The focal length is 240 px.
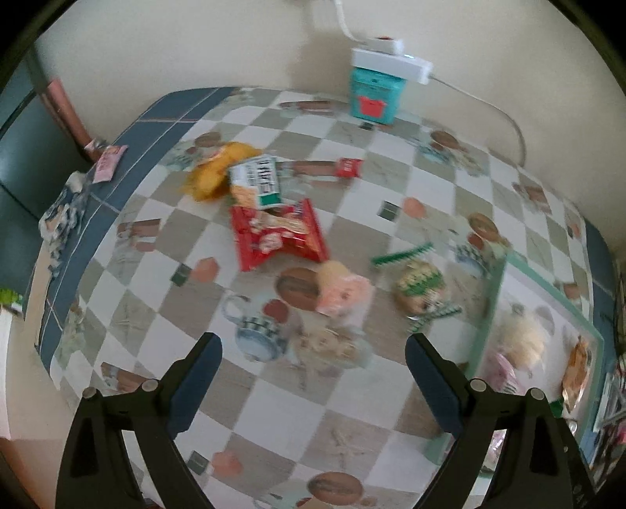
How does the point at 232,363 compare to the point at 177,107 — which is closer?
the point at 232,363

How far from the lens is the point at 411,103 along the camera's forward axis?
0.32m

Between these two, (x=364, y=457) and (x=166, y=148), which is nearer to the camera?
(x=364, y=457)

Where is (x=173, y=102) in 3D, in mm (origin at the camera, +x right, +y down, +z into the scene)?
(-347, -417, 418)

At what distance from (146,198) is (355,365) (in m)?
0.35

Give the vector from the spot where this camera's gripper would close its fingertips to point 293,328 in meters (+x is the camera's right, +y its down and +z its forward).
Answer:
(-0.017, 0.019, 0.083)

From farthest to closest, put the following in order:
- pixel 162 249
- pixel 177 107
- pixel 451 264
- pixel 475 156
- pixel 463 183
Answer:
1. pixel 177 107
2. pixel 475 156
3. pixel 463 183
4. pixel 162 249
5. pixel 451 264

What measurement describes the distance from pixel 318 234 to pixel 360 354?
122mm

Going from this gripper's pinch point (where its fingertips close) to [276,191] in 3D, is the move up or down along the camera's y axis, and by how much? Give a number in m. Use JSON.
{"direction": "up", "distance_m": 0.116}

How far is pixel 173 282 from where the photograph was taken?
0.23 metres

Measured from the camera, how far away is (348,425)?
177 mm

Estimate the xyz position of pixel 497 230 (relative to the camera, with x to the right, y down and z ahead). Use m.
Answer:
(0.245, -0.051, 0.245)

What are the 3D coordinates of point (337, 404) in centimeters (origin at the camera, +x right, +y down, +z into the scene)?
(2.2, 11.8, 18.5)

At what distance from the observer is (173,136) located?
0.34 m

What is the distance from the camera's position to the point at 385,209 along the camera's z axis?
10.20 inches

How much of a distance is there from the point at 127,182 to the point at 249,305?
332mm

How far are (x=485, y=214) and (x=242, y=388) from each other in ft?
1.15

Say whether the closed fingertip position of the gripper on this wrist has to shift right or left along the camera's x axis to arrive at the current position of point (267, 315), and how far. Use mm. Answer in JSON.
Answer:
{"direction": "left", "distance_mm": 41}

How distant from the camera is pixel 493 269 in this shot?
22.4cm

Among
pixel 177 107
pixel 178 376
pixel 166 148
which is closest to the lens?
pixel 178 376

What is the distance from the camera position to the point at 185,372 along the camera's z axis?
2.93 inches

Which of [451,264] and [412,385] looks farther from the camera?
[451,264]

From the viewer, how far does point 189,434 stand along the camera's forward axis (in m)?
0.17

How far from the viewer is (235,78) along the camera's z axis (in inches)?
15.36

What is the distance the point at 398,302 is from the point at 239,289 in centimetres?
15.3

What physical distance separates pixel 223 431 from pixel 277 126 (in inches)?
16.02

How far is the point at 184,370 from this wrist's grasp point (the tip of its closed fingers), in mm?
73
